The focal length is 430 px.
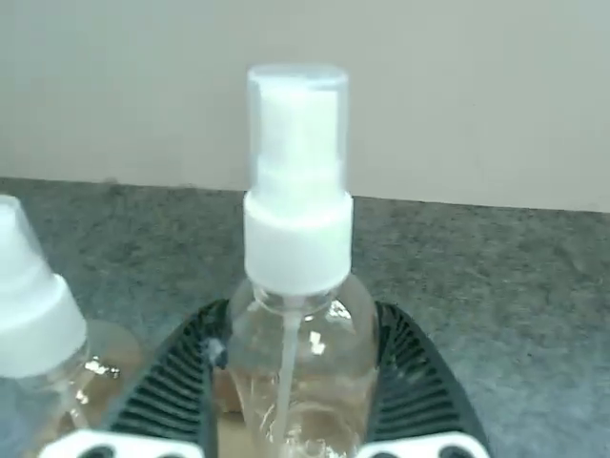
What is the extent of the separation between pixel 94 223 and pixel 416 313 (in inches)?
8.83

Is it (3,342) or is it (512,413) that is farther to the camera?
(512,413)

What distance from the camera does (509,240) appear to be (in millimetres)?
264

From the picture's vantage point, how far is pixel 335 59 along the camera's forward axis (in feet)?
0.78

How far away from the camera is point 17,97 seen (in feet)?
0.96

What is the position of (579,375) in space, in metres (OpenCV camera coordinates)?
(0.127, 0.070, 0.206)

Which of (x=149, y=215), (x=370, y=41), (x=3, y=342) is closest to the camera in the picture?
(x=3, y=342)

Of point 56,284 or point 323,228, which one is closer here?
point 323,228

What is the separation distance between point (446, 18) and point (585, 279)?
16.1cm

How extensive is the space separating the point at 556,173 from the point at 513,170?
0.03 m

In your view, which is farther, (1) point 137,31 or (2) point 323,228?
(1) point 137,31

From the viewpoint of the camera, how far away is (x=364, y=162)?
0.28 metres

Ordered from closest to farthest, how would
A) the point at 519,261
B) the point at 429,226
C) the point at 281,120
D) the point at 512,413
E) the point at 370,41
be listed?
1. the point at 281,120
2. the point at 512,413
3. the point at 370,41
4. the point at 519,261
5. the point at 429,226

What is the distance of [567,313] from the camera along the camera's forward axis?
229 mm

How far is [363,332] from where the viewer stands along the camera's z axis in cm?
10.3

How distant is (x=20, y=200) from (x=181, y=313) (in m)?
0.18

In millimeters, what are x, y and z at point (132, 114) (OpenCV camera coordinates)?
(-122, -76, 287)

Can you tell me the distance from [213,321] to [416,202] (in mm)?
212

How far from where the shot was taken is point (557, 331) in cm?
22.2

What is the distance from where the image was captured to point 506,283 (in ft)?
0.80

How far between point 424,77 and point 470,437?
0.669 feet

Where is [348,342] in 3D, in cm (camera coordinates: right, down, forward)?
(0.8, 2.6, 10.1)

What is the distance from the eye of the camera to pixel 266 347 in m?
0.10
